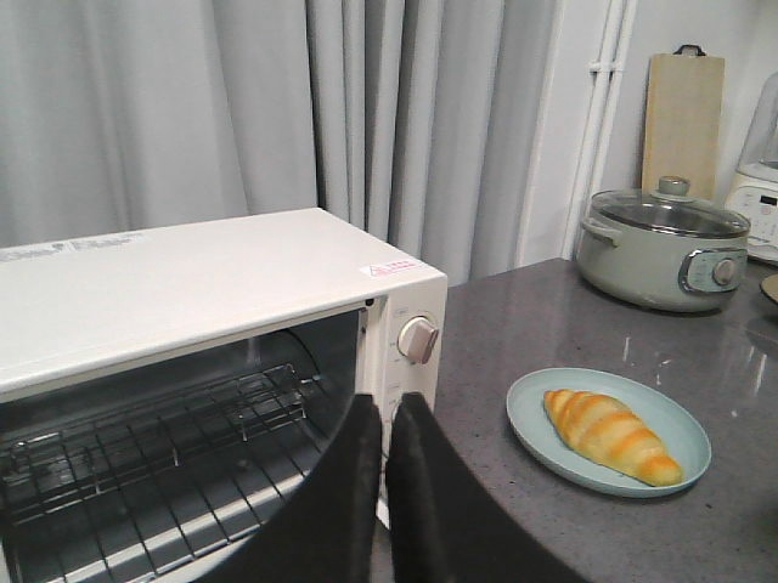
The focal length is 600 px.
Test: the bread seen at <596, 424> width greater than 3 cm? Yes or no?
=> Yes
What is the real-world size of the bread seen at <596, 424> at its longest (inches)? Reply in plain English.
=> Measured along its longest side, the bread seen at <596, 424> is about 5.7 in.
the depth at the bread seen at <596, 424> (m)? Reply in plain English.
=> The depth of the bread seen at <596, 424> is 0.582 m.
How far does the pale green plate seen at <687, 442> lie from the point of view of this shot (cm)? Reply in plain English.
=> Seen from the camera, the pale green plate seen at <687, 442> lies at a depth of 61.9 cm.
